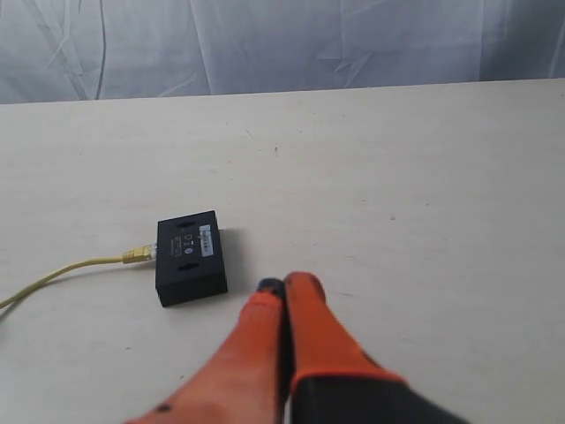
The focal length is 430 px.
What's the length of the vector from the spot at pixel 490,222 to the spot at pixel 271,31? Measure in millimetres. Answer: Approximately 508 millimetres.
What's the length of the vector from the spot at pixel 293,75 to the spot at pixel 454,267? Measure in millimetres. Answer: Approximately 528 millimetres.
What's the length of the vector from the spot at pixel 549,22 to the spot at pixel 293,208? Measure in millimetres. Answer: Approximately 550 millimetres.
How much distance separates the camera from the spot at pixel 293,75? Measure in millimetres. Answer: Approximately 793 millimetres.
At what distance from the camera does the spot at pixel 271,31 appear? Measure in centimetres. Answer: Approximately 74.9 centimetres.
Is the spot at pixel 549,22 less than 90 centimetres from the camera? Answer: Yes.
